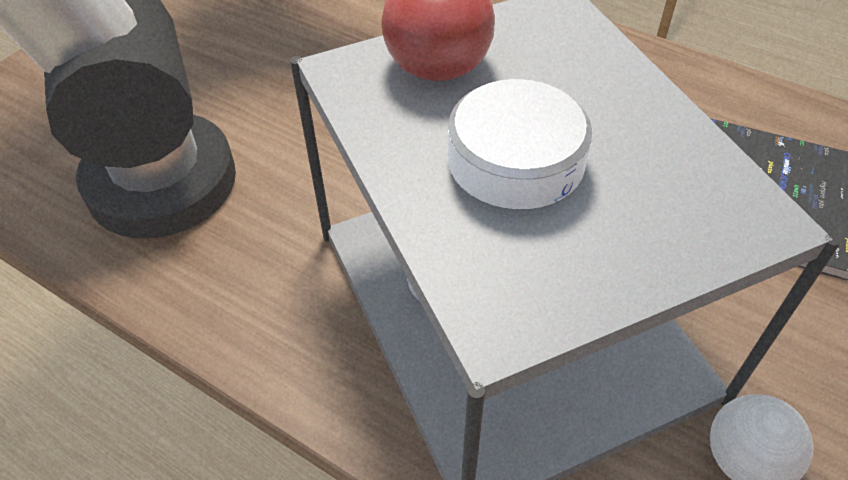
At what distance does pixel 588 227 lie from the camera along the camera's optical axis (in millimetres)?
435

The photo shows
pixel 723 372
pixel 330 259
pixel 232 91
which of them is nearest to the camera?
pixel 723 372

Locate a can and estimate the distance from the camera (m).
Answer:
(518, 144), 0.429 m

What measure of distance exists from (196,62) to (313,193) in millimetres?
256

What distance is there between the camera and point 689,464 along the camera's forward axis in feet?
1.823

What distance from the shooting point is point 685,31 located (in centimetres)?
227.5

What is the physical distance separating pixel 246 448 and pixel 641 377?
1.060 metres

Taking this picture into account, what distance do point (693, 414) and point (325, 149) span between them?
42.9 cm

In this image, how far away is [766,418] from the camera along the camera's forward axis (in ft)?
1.663

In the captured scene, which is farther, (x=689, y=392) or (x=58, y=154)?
(x=58, y=154)

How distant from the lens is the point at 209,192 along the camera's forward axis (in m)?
0.691

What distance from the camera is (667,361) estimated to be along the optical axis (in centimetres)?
59.2

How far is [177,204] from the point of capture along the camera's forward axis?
677 millimetres

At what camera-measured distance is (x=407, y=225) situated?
43.8cm

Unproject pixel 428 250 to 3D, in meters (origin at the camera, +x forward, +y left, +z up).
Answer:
(0.426, -0.003, -0.006)

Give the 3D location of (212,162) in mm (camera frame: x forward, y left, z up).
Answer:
(709, 201, 74)

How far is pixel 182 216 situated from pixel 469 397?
0.409m

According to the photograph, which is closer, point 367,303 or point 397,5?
point 397,5
